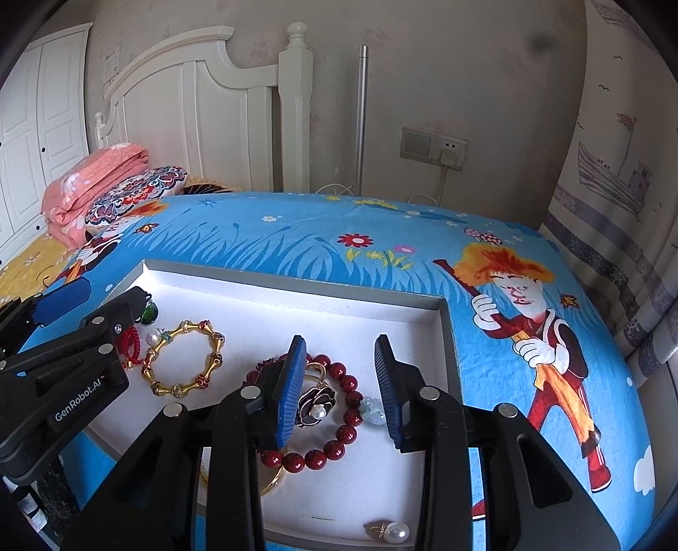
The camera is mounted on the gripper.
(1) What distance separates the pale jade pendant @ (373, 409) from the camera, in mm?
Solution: 134 mm
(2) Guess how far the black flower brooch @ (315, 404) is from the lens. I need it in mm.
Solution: 133 mm
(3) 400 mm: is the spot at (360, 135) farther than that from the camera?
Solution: yes
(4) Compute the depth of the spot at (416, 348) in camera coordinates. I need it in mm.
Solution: 189 mm
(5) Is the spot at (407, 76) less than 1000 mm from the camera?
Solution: yes
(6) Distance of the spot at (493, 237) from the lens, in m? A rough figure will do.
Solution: 0.35 m
